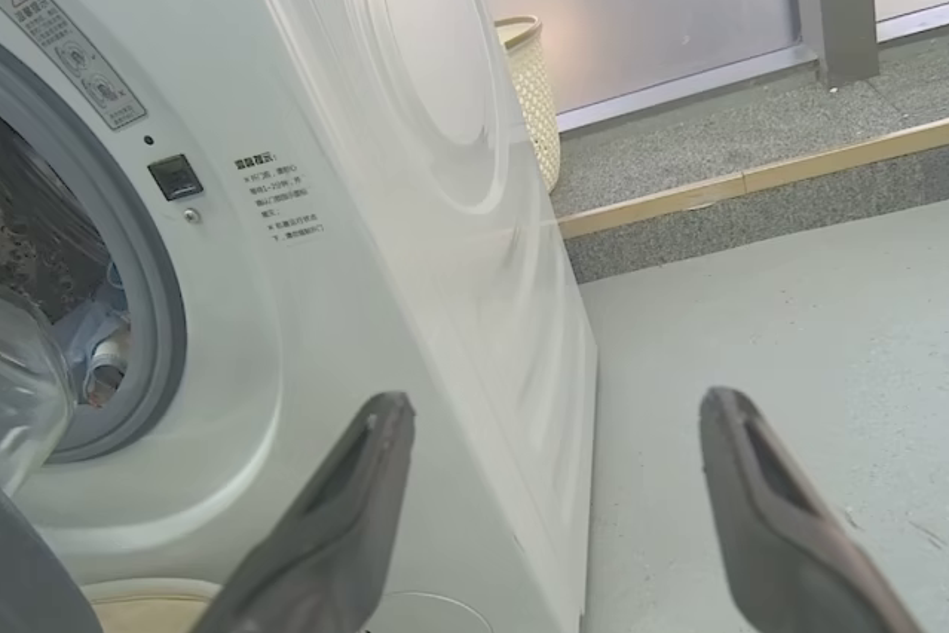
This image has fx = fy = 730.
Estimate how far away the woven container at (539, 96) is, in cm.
96.9
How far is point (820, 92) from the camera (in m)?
1.064
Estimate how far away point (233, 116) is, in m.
0.337
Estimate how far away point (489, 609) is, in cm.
52.7
